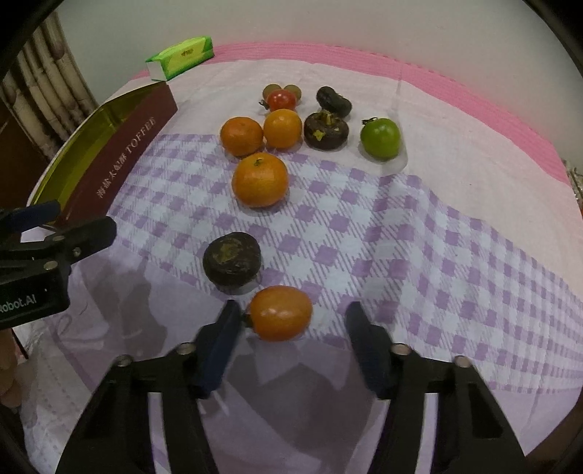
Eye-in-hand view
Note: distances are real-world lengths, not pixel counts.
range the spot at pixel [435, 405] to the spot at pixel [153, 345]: 193 millimeters
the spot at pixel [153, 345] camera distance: 121 millimeters
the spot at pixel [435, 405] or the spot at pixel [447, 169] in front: The spot at pixel [435, 405]
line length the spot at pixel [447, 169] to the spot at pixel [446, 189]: 30 millimeters
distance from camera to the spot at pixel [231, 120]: 169 millimeters
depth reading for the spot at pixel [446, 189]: 164 millimeters
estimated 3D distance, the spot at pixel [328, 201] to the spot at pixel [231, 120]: 111 millimeters
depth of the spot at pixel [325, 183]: 169 millimeters
